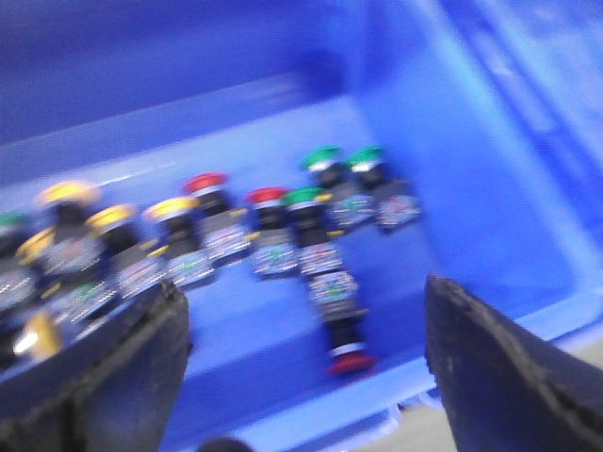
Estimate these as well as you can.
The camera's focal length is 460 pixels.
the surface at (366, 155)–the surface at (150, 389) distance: 0.353 metres
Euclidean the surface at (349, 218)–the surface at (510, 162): 0.150 metres
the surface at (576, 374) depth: 0.070 metres
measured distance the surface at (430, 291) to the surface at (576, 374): 0.039 metres
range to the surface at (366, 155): 0.424 metres
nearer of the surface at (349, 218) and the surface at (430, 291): the surface at (430, 291)
